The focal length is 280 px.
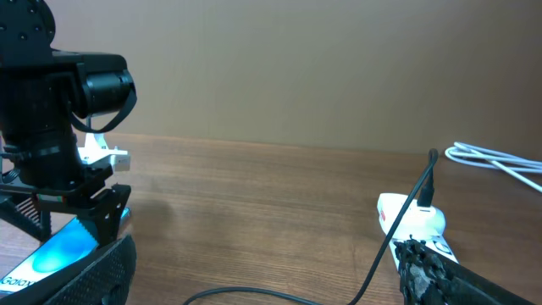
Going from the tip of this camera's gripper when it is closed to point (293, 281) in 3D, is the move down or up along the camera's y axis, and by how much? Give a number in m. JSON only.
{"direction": "down", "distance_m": 0.109}

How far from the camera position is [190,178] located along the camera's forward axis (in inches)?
19.52

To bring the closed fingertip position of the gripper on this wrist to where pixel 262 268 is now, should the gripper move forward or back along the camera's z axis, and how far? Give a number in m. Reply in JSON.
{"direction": "forward", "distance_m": 0.223}

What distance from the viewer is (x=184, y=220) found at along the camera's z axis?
1.282 feet

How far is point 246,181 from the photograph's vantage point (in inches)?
19.38

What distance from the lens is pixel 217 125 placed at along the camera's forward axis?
64.9cm

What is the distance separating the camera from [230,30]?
557 millimetres

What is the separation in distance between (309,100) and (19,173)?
0.49m

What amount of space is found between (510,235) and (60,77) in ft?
1.95

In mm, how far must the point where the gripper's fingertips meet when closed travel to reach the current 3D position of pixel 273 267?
248

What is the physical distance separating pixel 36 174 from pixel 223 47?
0.41 m

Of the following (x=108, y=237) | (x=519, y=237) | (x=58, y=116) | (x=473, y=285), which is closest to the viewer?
(x=473, y=285)

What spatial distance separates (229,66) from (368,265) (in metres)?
0.46

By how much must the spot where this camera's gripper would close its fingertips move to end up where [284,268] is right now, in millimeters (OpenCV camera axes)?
(19, 101, 226)

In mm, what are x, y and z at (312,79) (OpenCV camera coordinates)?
(92, -152, 579)

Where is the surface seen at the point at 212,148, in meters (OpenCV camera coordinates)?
(-0.125, -0.006, 0.611)

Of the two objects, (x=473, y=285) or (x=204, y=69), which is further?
(x=204, y=69)

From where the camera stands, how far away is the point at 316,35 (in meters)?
0.54

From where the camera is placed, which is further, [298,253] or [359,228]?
[359,228]

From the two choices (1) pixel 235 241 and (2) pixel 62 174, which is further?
(1) pixel 235 241

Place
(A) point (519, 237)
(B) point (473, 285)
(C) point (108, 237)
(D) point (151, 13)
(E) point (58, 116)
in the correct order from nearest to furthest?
(B) point (473, 285) < (E) point (58, 116) < (C) point (108, 237) < (A) point (519, 237) < (D) point (151, 13)

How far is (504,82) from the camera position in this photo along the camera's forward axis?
0.54 m

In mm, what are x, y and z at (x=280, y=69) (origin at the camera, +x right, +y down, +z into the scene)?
(26, -173, 578)

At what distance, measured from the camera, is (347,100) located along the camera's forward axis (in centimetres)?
58.9

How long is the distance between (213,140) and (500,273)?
0.55m

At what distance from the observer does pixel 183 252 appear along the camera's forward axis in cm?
33.6

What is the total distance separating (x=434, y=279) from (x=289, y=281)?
25.3 cm
